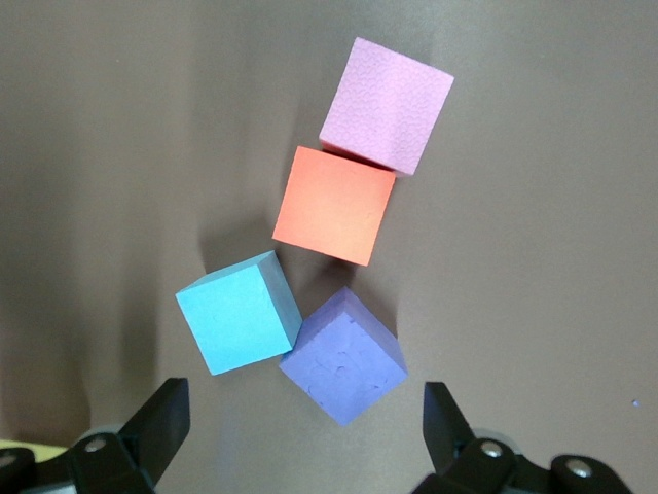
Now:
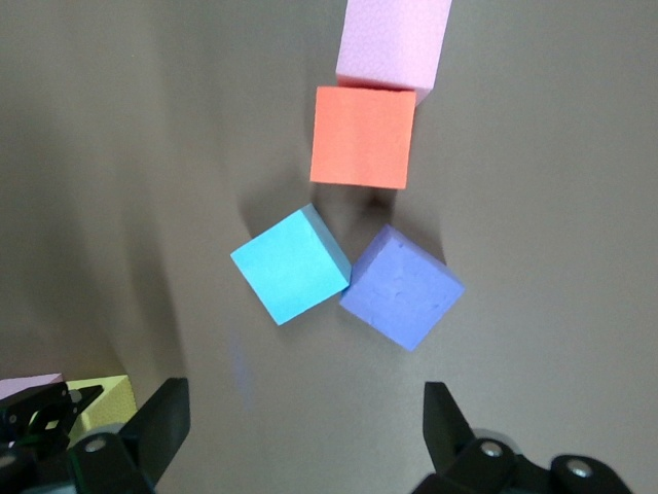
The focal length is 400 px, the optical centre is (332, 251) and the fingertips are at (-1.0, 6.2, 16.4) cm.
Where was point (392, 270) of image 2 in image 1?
[339, 343]
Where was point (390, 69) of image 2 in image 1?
[374, 146]
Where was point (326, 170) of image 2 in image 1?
[290, 231]
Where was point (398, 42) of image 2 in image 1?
[387, 122]
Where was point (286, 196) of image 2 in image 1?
[251, 236]
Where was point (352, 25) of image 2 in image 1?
[344, 94]
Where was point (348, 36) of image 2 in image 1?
[338, 104]
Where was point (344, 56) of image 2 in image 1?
[331, 123]
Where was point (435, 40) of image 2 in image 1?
[424, 128]
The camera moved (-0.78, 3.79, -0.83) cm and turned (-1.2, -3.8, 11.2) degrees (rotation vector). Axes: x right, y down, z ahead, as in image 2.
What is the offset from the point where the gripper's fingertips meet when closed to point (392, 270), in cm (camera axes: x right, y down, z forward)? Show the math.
In image 1: (339, 343)
Lens distortion: small
Corrected for the turn = (339, 343) rotated by (1.2, 3.8, -11.2) degrees = (382, 329)
Shift in y = 329 - 270 = 59 px
Pixels from centre = 329 - 251 = 78 px
Depth = (focal length × move down - pixels from centre × move ahead) / shift = (400 × 3.79 - 78 × (-0.83)) / 59 = (1516 - (-64.74)) / 59 = 1580.74 / 59 = 26.8 cm
Right of the camera = (x - centre x) × depth / focal length = (392 - 332) × 26.8 / 400 = 4.0 cm
Down from the camera = (y - centre y) × depth / focal length = (270 - 251) × 26.8 / 400 = 1.3 cm
Offset = (right, down, depth) - fingertips = (4.0, 1.3, 26.8) - (-1.0, 6.2, 16.4) = (5.0, -4.9, 10.4) cm
Is that point where the fingertips would close? no
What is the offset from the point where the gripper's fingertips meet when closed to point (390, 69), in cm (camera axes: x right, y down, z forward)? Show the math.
In image 1: (374, 146)
Lens distortion: small
Corrected for the turn = (374, 146) rotated by (1.2, 3.8, -11.2) degrees = (379, 127)
Shift in y = 127 - 69 = 58 px
Pixels from centre = 127 - 251 = -124 px
Depth = (focal length × move down - pixels from centre × move ahead) / shift = (400 × 3.79 - (-124) × (-0.83)) / 58 = (1516 - 102.92) / 58 = 1413.08 / 58 = 24.4 cm
Right of the camera = (x - centre x) × depth / focal length = (390 - 332) × 24.4 / 400 = 3.5 cm
Down from the camera = (y - centre y) × depth / focal length = (69 - 251) × 24.4 / 400 = -11.1 cm
Offset = (right, down, depth) - fingertips = (3.5, -11.1, 24.4) - (-1.0, 6.2, 16.4) = (4.5, -17.3, 8.0) cm
Is that point where the fingertips would close? no
